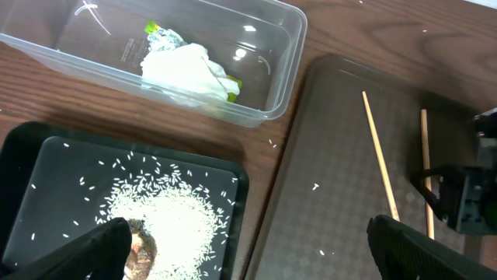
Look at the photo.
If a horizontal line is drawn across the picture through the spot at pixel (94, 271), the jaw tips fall above it.
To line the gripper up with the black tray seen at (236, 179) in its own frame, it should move 1.7cm left and 12.0cm down.
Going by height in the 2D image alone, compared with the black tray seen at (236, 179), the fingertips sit lower.
